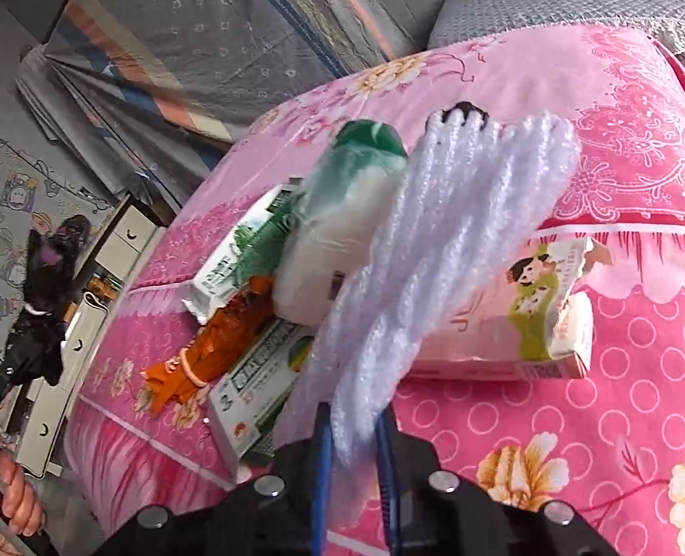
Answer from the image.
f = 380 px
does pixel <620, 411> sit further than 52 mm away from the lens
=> yep
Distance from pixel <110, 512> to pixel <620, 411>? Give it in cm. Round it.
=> As the crow flies, pixel <620, 411> to pixel <110, 512> is 40 cm.
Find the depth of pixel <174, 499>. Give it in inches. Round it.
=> The z-distance from the camera to pixel <174, 499> is 9 in.
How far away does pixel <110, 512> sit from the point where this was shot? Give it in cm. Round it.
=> The z-distance from the camera to pixel <110, 512> is 25 cm.
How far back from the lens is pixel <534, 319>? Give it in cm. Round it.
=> Looking through the camera, pixel <534, 319> is about 13 cm away.
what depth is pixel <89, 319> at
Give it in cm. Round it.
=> Relative to the camera, pixel <89, 319> sits at a depth of 199 cm.
